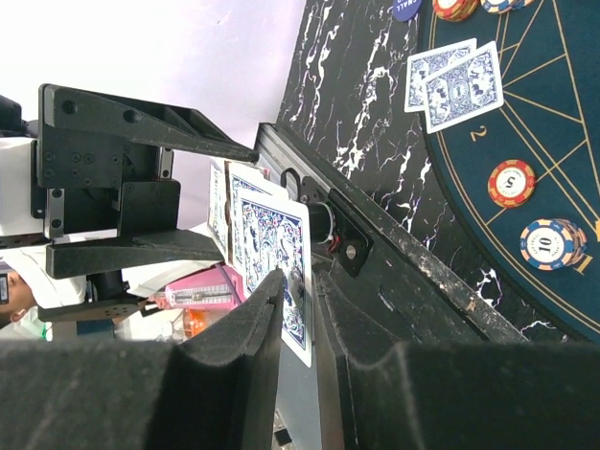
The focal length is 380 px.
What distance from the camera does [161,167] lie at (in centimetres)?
27.5

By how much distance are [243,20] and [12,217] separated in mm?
568

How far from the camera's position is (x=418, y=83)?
0.428 m

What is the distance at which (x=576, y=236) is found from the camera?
11.31 inches

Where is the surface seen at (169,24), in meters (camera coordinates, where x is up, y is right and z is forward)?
(0.330, -0.215, 0.616)

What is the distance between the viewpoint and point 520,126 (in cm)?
33.2

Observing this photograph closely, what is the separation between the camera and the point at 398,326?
0.481 metres

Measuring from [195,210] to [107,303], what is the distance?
0.357 metres

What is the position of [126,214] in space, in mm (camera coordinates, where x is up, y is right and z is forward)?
(7, -121, 262)

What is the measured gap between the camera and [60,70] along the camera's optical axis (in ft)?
1.931

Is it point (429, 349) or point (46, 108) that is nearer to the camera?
point (429, 349)

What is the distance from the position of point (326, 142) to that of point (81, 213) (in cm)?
42.1

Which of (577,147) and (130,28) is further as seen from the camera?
(130,28)

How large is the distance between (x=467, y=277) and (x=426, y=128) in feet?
0.554

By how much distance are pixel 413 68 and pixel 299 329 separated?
1.251 ft

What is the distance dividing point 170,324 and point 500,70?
0.770 m

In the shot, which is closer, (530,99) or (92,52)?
(530,99)

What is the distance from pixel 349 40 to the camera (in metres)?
0.541

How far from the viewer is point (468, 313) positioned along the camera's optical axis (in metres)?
0.396

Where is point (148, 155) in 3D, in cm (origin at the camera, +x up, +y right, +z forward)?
(5.0, -10.8, 26.8)

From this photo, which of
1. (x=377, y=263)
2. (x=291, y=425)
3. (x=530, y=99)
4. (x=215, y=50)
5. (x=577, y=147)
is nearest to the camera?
(x=577, y=147)

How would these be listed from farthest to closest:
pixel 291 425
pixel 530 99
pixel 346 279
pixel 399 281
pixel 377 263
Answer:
pixel 291 425 > pixel 346 279 > pixel 377 263 > pixel 399 281 > pixel 530 99

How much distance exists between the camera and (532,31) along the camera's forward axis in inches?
12.62
